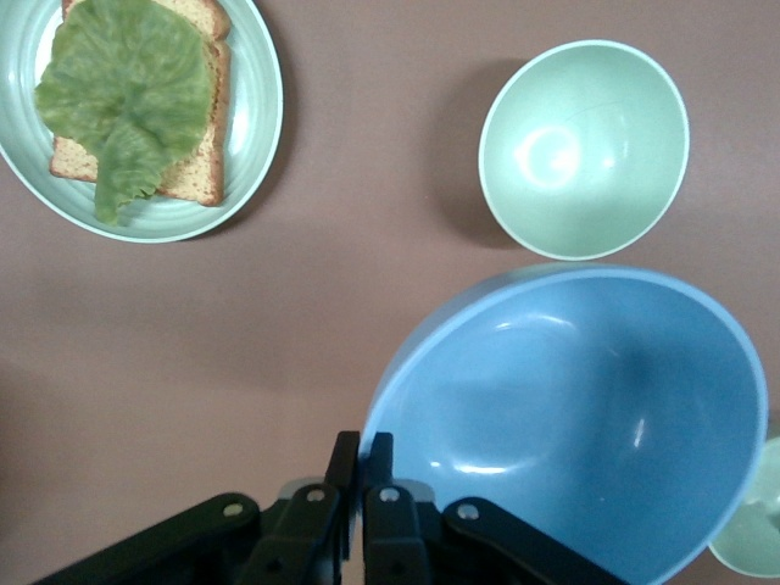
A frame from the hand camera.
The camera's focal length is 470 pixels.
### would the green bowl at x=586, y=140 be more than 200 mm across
nope

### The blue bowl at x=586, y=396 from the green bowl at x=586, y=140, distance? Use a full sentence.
The actual distance between the blue bowl at x=586, y=396 and the green bowl at x=586, y=140 is close to 221 mm.

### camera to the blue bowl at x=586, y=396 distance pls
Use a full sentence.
The blue bowl at x=586, y=396 sits 195 mm from the camera.

